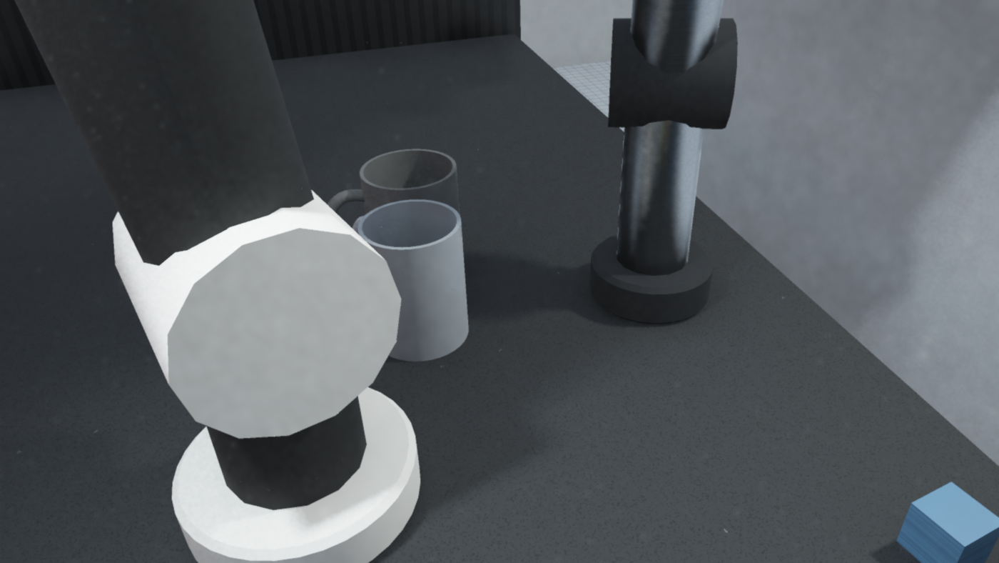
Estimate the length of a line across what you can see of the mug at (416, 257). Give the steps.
Actual size ≈ 12.2 cm
Endpoints: (400, 201), (444, 355)
Size in pixels = √((444 - 400)² + (355 - 201)²) = 160 px
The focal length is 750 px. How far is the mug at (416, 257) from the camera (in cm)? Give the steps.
Distance from the camera = focal length × actual size / size in pixels = 750 × 12.2 / 160 = 57.2 cm
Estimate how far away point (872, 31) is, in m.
0.896
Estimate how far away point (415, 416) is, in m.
0.516
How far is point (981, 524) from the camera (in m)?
0.390
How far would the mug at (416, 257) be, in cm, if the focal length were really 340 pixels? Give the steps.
Distance from the camera = focal length × actual size / size in pixels = 340 × 12.2 / 160 = 25.9 cm
